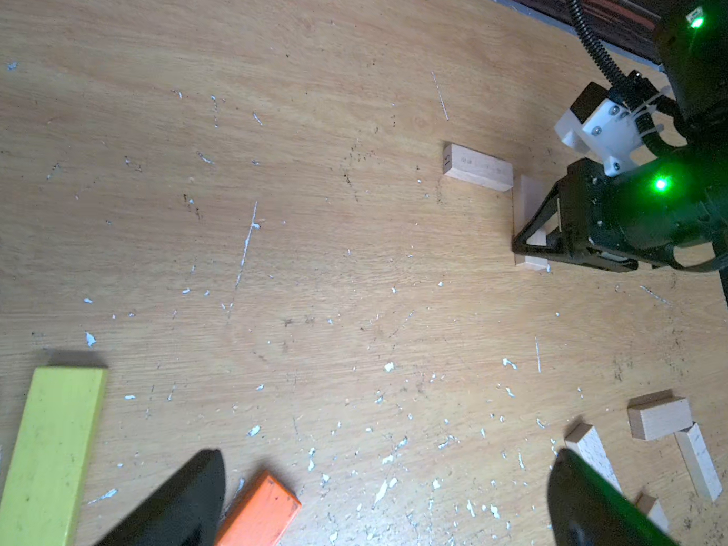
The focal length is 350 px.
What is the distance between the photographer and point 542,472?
1.035ft

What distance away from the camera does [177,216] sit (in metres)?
0.240

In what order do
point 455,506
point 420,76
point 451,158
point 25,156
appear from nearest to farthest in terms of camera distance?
1. point 25,156
2. point 455,506
3. point 451,158
4. point 420,76

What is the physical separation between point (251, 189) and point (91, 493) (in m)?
0.191

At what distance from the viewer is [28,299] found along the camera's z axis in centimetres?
20.3

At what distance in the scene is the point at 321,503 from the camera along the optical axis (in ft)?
0.790

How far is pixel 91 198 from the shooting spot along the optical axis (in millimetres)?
223

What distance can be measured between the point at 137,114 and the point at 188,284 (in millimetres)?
114

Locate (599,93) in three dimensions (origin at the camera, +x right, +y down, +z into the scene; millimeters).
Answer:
(179, -127, 259)

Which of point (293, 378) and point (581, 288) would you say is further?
point (581, 288)

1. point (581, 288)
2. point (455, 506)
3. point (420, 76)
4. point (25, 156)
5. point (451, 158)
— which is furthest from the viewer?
point (581, 288)

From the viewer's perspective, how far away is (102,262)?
0.219 m

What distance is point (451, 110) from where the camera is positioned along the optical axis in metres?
0.358

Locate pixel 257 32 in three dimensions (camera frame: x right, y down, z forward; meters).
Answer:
(-0.087, -0.183, 0.289)

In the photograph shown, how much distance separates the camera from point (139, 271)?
22.6cm

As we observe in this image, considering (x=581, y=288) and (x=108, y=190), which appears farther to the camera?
(x=581, y=288)

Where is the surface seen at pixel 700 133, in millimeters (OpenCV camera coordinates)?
(191, -74, 192)

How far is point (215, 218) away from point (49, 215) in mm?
88

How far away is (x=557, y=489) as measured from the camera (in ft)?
0.291

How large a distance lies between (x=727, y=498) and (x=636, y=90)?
48.8 centimetres

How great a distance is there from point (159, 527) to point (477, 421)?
27.4 cm

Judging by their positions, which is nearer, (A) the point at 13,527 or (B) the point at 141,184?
(A) the point at 13,527

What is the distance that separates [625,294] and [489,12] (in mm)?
356
